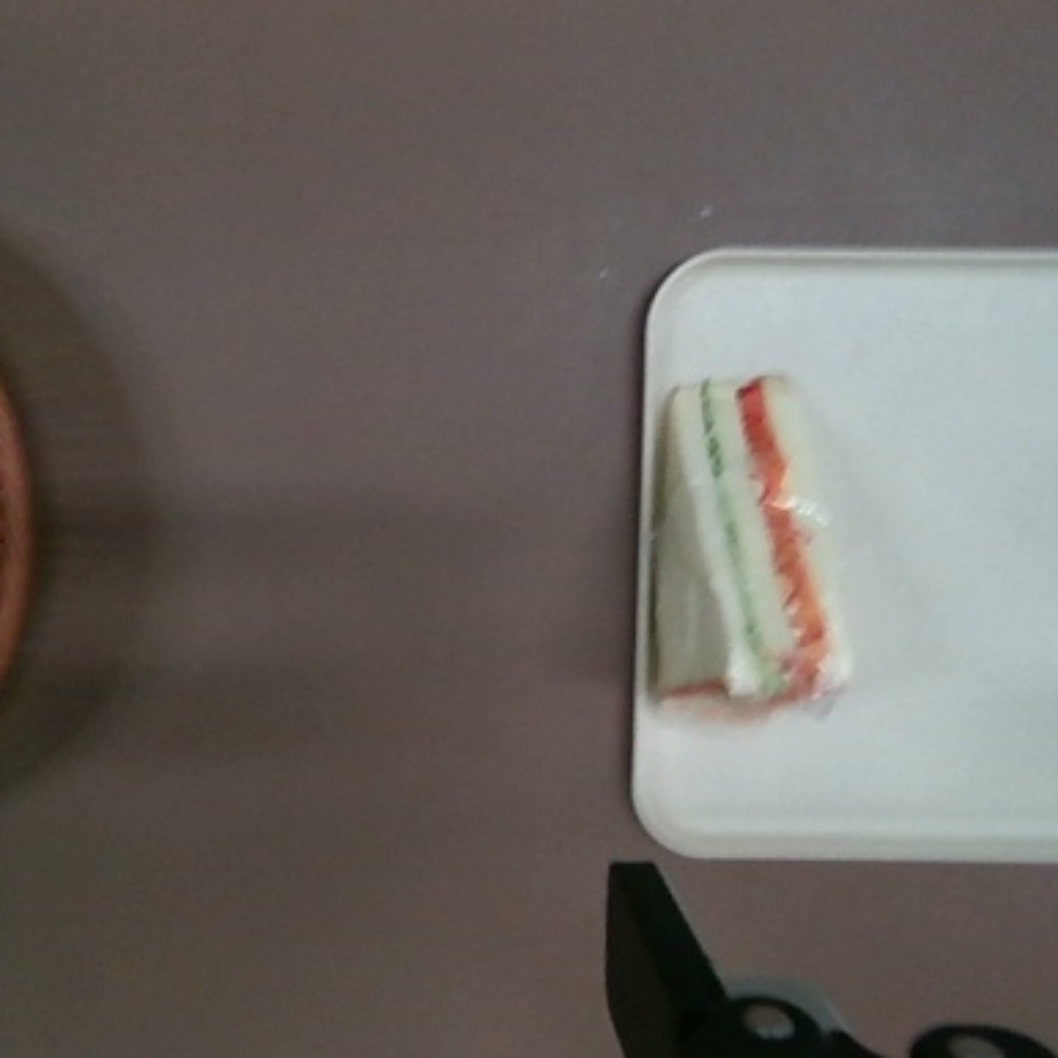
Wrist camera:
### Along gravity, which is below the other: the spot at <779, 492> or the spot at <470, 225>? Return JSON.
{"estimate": "spot at <470, 225>"}

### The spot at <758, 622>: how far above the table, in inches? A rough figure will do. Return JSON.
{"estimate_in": 2}

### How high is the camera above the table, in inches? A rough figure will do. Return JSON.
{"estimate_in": 18}

